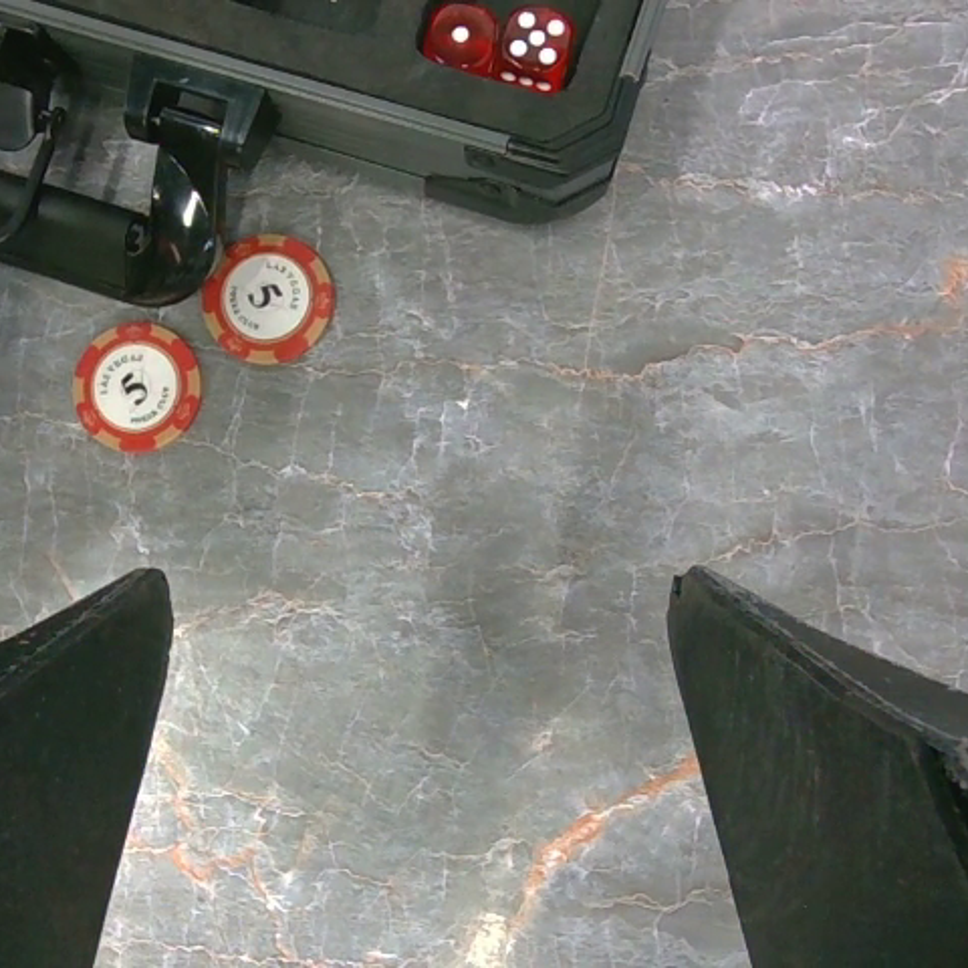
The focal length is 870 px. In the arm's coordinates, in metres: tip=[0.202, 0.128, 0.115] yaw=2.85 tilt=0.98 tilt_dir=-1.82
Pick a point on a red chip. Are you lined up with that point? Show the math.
Red chip: at (269, 297)
Where the gripper would land if lowered vertically: (447, 576)
Offset right in the image ≈ -0.053 m
Offset up in the image ≈ 0.084 m
Image right, in the arm's axes = (cos(yaw), sin(yaw)) = (cos(2.85), sin(2.85)) = (-0.958, 0.287)
Image up, in the arm's axes = (-sin(yaw), cos(yaw)) = (-0.287, -0.958)
Move = offset right × image right + offset up × image up = -0.053 × (-0.958, 0.287) + 0.084 × (-0.287, -0.958) = (0.027, -0.096) m
Target = tip + move = (0.202, 0.128) + (0.027, -0.096) = (0.229, 0.032) m
Length of the move = √(0.027² + (-0.096)²) = 0.100 m
Lined up (within 0.02 m)? 0.100 ≥ 0.02, so no
